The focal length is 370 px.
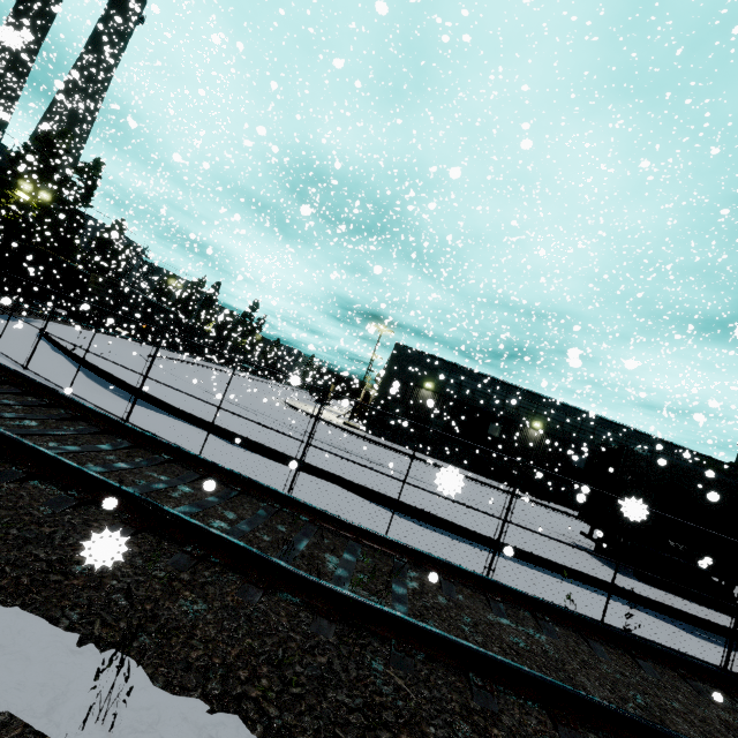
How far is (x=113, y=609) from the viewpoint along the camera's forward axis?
2.67 m

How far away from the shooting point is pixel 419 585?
4.80 m

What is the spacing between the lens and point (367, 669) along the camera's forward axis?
2.90 metres

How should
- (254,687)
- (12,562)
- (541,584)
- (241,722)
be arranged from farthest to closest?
(541,584) → (12,562) → (254,687) → (241,722)

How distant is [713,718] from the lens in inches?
163

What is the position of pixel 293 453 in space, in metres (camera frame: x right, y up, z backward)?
(-2.10, -2.36, -10.28)

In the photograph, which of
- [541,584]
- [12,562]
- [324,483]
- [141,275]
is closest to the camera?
[12,562]

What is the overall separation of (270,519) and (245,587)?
191 centimetres

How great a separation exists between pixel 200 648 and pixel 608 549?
12791 millimetres

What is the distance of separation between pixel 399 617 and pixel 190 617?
177cm

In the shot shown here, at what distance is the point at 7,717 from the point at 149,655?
722 mm

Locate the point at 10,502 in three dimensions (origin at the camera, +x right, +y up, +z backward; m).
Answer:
(-3.27, -1.22, -3.37)

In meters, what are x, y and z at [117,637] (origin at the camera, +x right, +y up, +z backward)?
(-1.69, -1.80, -2.48)

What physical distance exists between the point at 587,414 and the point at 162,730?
113 ft

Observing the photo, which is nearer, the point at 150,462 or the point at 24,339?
the point at 150,462

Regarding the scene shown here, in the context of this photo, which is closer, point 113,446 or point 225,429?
point 113,446

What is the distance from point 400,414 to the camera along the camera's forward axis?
100 ft

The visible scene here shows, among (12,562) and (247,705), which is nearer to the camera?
(247,705)

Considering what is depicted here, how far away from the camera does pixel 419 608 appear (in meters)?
4.20

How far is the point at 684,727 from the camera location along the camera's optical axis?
12.3ft

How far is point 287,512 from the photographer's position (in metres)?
5.64

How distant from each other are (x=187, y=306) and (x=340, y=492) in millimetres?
69121

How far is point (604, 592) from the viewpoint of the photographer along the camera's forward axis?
388 inches
